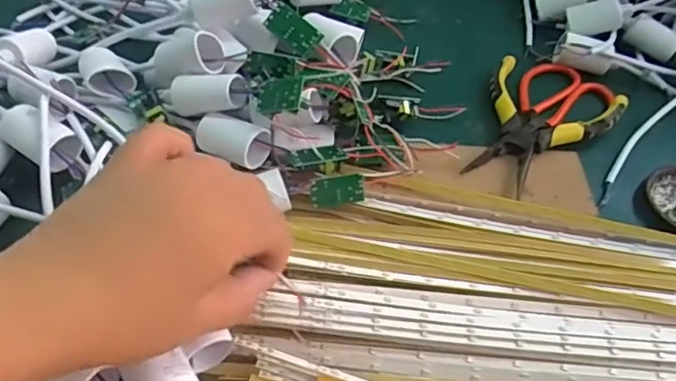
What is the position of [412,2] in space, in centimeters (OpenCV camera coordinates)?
(7.1, -17.8, 55.5)

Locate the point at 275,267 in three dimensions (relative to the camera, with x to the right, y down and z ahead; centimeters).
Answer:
(-2.9, 3.6, 27.2)

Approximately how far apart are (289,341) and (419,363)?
68 mm

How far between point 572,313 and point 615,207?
12.4cm

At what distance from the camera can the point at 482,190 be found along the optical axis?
1.356 ft

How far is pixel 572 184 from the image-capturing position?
0.42m

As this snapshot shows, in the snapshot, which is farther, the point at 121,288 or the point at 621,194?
the point at 621,194

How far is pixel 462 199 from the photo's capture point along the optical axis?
1.336ft

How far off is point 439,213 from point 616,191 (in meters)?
0.14

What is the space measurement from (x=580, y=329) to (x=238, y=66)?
0.882 feet

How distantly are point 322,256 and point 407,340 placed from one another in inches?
2.70

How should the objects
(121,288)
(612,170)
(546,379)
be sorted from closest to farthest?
(121,288) < (546,379) < (612,170)

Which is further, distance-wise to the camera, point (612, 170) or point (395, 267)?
point (612, 170)

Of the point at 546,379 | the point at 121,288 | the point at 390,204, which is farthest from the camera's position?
the point at 390,204

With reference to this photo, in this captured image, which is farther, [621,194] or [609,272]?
[621,194]

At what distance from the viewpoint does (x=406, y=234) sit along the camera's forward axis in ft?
1.20

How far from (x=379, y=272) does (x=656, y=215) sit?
0.709 ft

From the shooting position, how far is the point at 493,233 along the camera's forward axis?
378mm

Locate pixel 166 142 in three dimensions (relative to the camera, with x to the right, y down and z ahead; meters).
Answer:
(-0.080, -0.022, 0.272)

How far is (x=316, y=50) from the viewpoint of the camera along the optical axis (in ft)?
1.29

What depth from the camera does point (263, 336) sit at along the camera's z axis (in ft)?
1.00

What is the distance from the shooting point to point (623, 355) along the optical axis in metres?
0.31

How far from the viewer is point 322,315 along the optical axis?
0.30 metres
